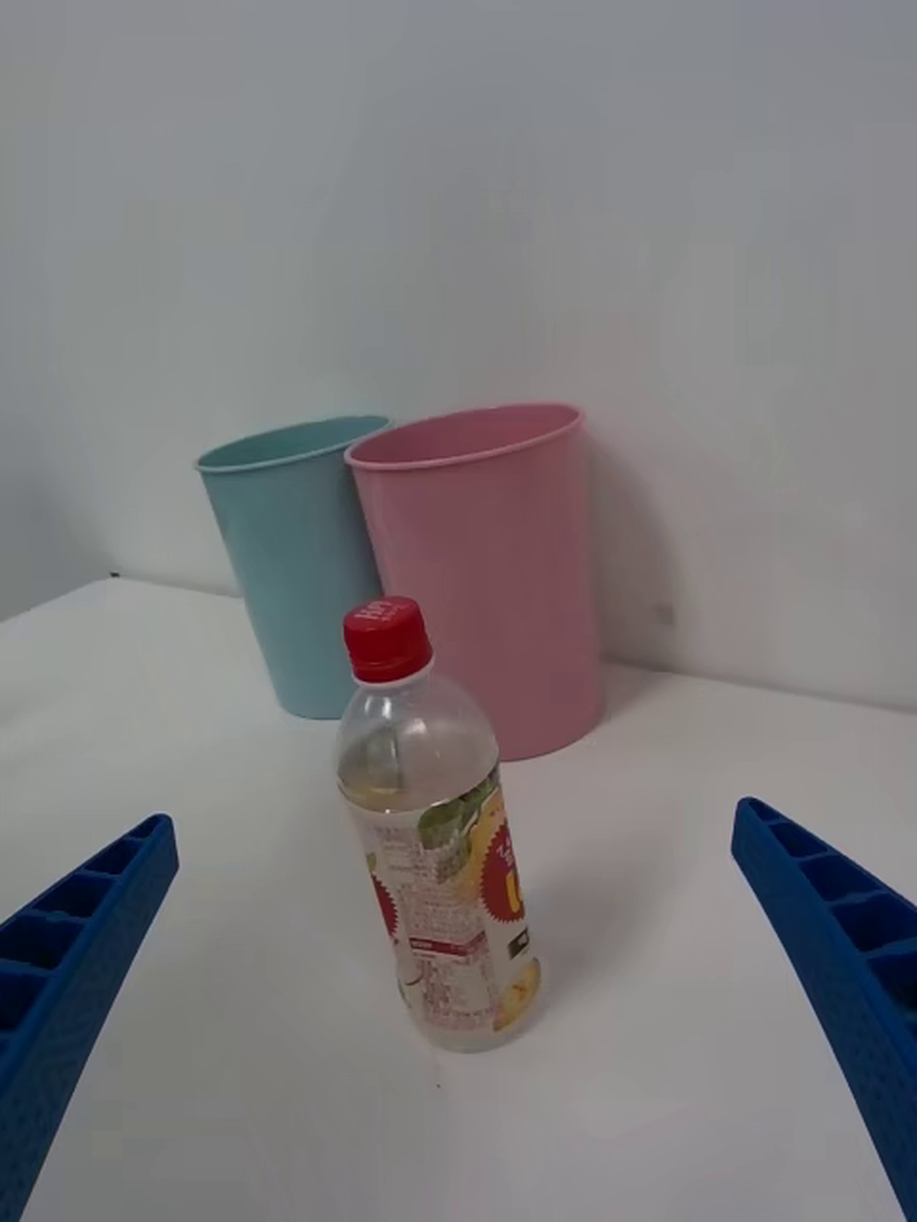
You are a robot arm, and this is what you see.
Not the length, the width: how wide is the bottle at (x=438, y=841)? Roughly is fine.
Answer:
Roughly 2 inches
